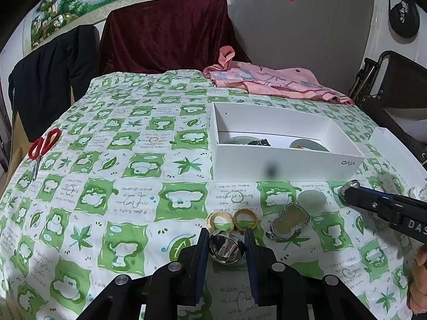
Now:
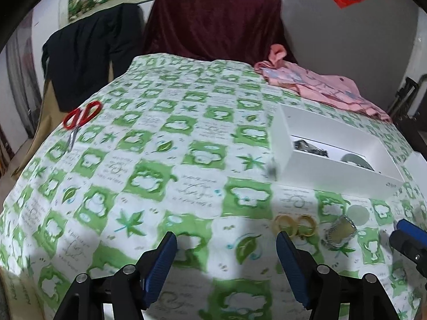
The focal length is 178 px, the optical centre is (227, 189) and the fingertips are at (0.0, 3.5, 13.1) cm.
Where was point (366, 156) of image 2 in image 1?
[320, 139]
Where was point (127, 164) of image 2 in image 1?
[78, 185]
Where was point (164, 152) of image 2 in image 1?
[108, 168]
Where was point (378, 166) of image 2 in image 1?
[333, 147]
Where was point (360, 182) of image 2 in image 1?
[313, 166]
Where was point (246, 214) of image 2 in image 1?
[179, 216]
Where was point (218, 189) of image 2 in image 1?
[153, 196]
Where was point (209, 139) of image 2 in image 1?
[149, 150]
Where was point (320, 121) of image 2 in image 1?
[262, 112]
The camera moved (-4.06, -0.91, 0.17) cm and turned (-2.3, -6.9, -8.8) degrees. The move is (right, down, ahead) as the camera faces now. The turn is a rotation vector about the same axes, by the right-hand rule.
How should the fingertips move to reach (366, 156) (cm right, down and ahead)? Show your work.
In image 1: (320, 139)
Lens distortion: too large to triangulate
Depth ≈ 22.8 cm
Right of the camera ≈ 23.3 cm
Down from the camera ≈ -5.6 cm
Offset = (right, down, depth) − fingertips = (23.3, -5.6, 22.8) − (0.0, 3.5, 13.1) = (23.3, -9.1, 9.7) cm
Would closing now pinch that exact spot? no
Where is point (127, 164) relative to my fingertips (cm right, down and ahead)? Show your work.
In image 1: (78, 185)
Lens distortion: too large to triangulate
Depth ≈ 16.3 cm
Right of the camera ≈ -10.4 cm
Down from the camera ≈ -2.6 cm
Offset = (right, down, depth) − fingertips = (-10.4, -2.6, 16.3) − (0.0, 3.5, 13.1) = (-10.4, -6.1, 3.2) cm
Would closing now pinch that exact spot? no
